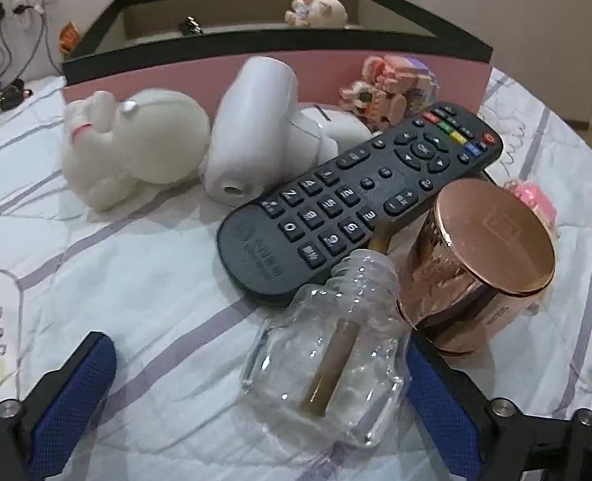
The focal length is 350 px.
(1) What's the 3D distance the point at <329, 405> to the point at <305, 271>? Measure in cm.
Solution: 4.5 cm or so.
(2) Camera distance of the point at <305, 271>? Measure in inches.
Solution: Around 4.6 in.
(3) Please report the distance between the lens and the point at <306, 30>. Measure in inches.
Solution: About 6.4 in.
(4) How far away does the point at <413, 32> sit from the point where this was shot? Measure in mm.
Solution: Close to 275 mm.
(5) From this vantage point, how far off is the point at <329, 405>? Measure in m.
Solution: Close to 0.098 m.
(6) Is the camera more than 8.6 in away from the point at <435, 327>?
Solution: no
